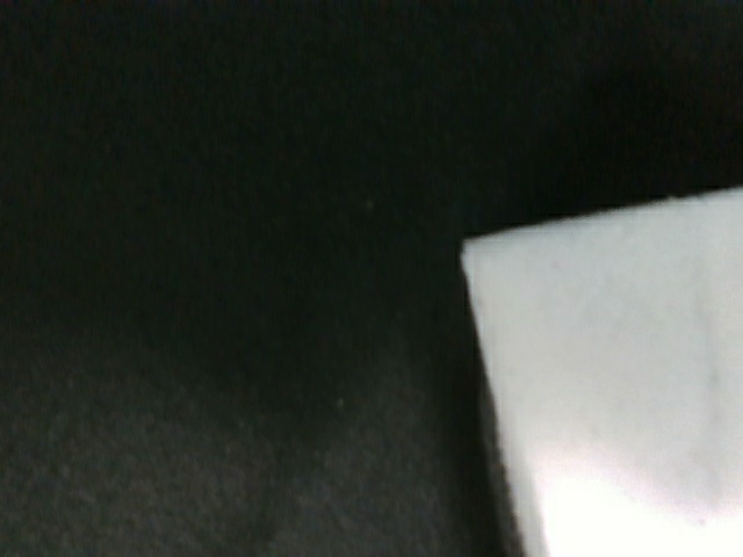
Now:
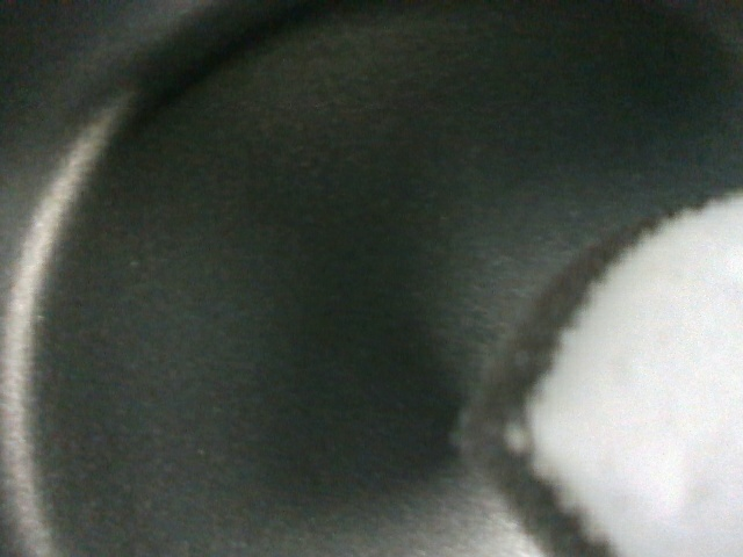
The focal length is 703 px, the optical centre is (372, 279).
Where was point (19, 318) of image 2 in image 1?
out of view
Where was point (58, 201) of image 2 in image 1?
out of view
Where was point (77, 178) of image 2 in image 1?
out of view
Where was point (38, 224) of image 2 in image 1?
out of view
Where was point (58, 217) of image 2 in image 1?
out of view
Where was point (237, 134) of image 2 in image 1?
out of view
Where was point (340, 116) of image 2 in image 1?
out of view
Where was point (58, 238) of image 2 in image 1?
out of view
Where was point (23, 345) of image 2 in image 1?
out of view
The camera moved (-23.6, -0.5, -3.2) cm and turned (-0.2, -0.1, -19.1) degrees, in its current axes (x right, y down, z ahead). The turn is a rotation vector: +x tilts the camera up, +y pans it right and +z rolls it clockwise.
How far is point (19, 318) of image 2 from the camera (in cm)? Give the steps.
Match in image 1: out of view, so can't triangulate
Depth by eye ≈ 14.3 cm
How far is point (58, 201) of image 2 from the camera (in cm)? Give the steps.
Match in image 1: out of view, so can't triangulate
Depth by eye ≈ 14.3 cm
